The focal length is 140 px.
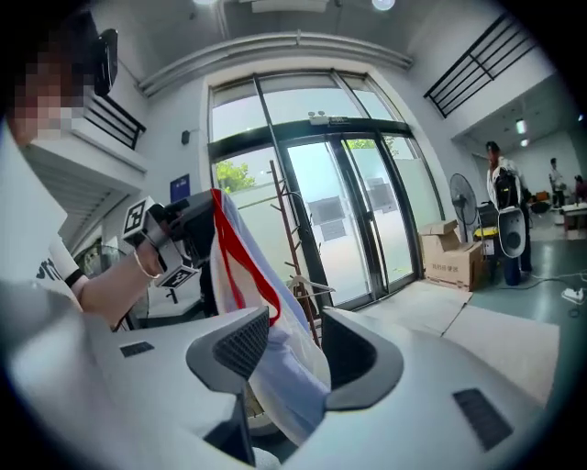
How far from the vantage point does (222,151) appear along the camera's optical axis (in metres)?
1.579

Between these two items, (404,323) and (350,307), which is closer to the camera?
(404,323)

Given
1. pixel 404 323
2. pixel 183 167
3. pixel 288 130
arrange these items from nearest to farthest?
pixel 404 323
pixel 183 167
pixel 288 130

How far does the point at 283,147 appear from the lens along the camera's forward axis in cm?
166.9

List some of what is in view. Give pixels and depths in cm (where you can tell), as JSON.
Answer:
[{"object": "brown rack", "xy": [285, 221], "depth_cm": 94.4}, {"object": "garment", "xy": [275, 357]}, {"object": "hanger", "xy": [306, 287]}]

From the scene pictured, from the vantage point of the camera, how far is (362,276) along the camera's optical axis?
1698 millimetres

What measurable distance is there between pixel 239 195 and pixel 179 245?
1.682 m

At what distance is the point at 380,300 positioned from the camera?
1.605 m

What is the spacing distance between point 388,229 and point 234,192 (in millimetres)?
2155

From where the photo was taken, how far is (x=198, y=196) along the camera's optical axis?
198 millimetres

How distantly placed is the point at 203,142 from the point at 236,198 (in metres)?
0.923

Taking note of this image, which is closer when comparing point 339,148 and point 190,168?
point 190,168

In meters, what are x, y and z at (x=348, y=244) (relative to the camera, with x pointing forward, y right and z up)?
(1.696, 0.700, -0.053)

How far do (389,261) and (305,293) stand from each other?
1485 mm

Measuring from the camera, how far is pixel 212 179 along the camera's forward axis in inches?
61.29

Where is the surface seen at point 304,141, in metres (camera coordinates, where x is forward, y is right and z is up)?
(1.687, 0.164, 1.374)

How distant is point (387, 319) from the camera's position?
3.958 feet

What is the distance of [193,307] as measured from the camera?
1.059 metres
